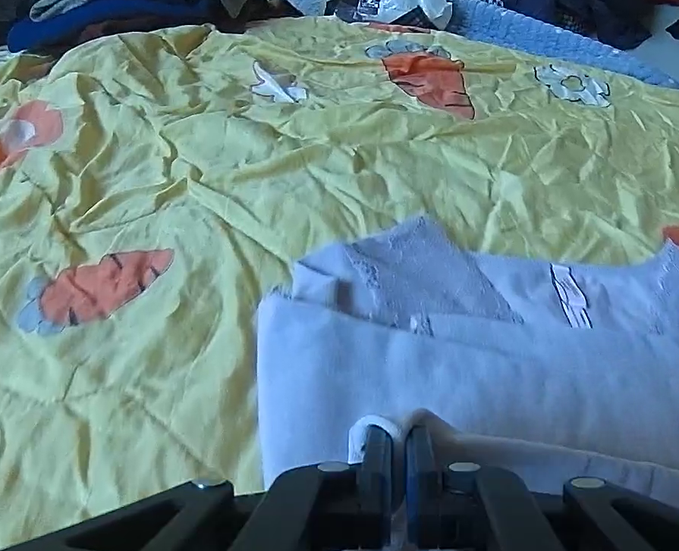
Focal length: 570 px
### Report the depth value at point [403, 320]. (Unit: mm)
286 millimeters

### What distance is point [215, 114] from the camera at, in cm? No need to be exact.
43 centimeters

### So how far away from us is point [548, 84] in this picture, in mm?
588 millimeters

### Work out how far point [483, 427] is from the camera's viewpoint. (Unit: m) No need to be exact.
0.24 meters

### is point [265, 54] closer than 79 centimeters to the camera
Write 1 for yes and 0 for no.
1

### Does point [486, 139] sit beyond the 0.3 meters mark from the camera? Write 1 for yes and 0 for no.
1

